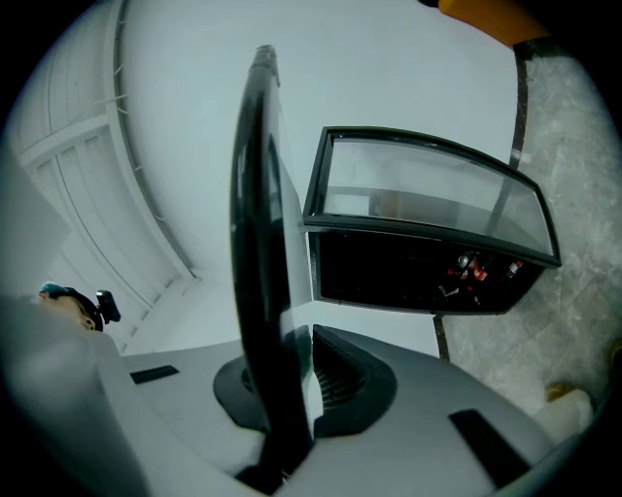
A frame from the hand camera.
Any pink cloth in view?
no

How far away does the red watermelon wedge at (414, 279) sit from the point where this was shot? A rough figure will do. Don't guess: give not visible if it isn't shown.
not visible

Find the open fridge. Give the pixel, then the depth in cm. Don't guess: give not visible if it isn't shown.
(419, 277), 60 centimeters

